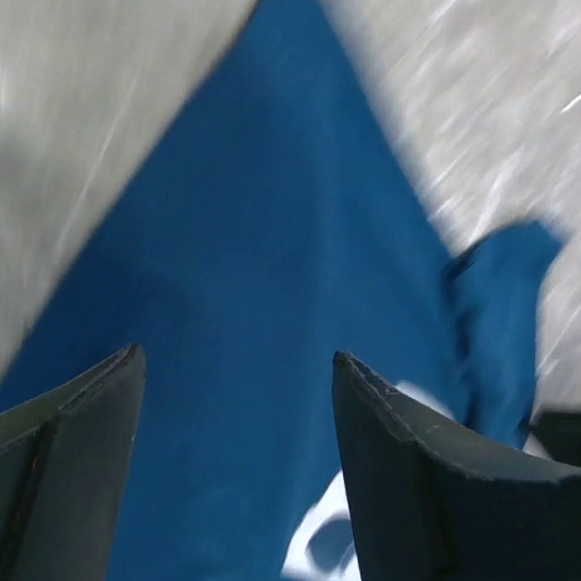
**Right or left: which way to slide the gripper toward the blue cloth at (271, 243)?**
right

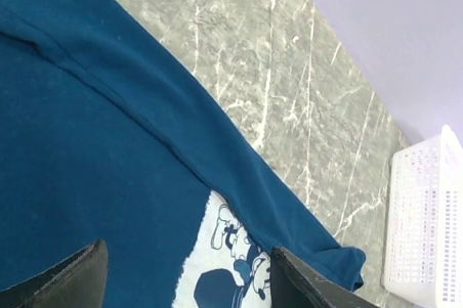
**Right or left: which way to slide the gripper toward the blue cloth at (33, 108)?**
left

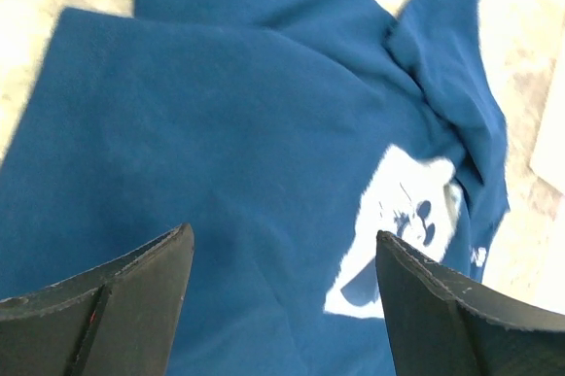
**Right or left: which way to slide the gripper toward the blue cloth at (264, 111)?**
left

